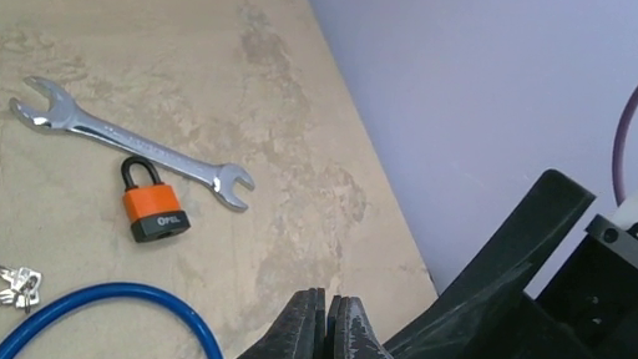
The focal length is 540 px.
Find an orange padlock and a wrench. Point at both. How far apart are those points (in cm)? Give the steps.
Orange padlock: pixel (157, 216), depth ≈ 43.1 cm
Wrench: pixel (69, 119), depth ≈ 41.7 cm
Offset across the image ≈ 10.0 cm
Depth offset = 43.1 − 41.7 = 1.4 cm
Total distance = √(offset across the image² + depth offset²) = √(10.0² + 1.4²) = 10.1 cm
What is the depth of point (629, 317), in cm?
19.8
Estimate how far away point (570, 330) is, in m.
0.212
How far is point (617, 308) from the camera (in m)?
0.205
